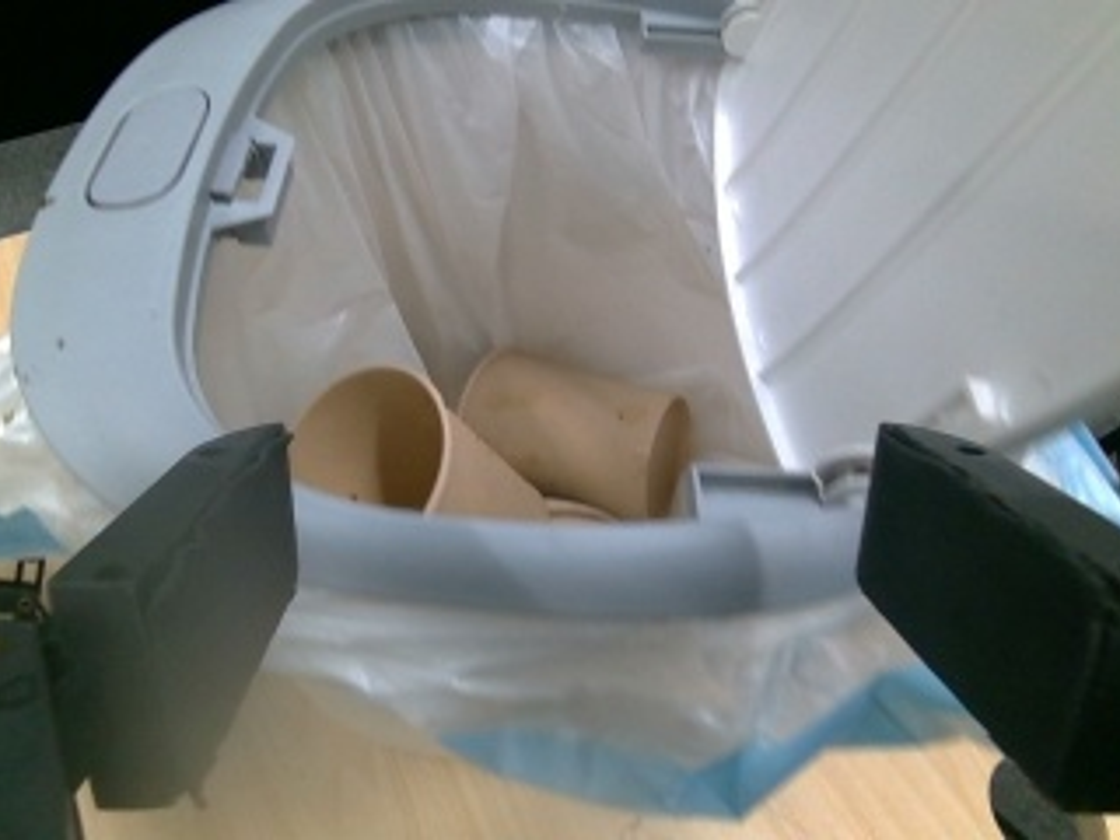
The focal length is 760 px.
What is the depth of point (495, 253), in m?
0.295
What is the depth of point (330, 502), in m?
0.122
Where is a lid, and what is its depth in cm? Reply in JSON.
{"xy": [988, 166], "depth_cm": 12.2}
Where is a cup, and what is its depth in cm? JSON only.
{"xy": [589, 432], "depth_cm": 29.9}
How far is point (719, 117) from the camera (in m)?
0.218
